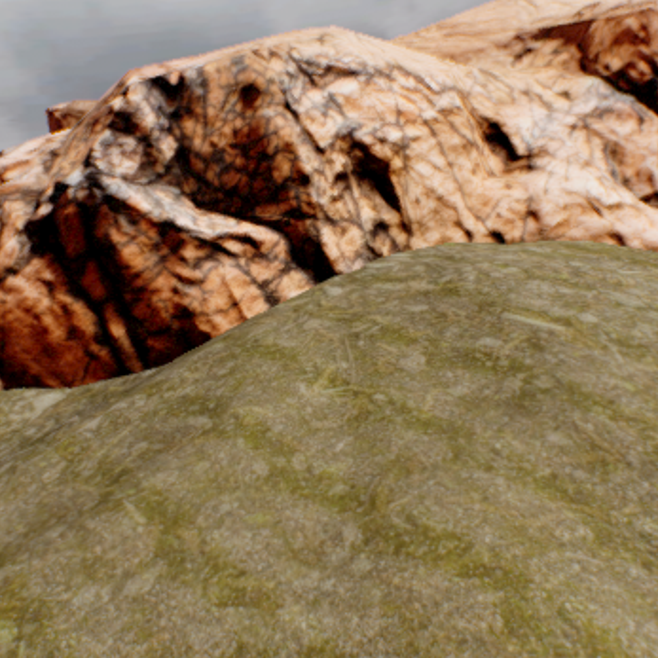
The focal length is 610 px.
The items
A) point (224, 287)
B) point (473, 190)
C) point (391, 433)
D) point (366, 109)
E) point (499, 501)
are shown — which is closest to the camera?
point (499, 501)

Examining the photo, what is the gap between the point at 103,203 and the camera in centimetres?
2492

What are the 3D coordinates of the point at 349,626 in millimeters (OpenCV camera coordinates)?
(315, 4782, 10164)

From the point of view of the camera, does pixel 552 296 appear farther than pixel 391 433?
Yes

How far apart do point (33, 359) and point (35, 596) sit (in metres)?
17.3

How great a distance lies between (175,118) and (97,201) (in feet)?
18.9

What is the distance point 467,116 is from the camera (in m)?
30.0

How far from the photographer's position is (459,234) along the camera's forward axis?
95.1ft

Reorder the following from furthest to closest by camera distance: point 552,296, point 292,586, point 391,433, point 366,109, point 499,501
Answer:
point 366,109
point 552,296
point 391,433
point 499,501
point 292,586

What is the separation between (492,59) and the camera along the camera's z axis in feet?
134

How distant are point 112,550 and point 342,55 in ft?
77.7

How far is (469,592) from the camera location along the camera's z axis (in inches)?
405

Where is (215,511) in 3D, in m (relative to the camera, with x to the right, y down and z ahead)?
(-2.50, 3.91, 13.39)

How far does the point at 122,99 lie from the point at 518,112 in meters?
21.1

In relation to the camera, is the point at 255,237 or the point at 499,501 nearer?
the point at 499,501

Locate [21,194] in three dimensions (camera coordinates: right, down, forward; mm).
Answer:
(-14545, -6431, 27829)

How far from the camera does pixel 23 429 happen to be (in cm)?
2358

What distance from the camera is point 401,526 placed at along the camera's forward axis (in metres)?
12.0

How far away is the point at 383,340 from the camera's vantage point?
19.5m

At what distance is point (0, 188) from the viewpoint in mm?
27930

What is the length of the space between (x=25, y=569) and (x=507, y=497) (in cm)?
1010

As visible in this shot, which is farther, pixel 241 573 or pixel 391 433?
pixel 391 433

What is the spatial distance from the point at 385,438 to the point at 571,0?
43.6 meters
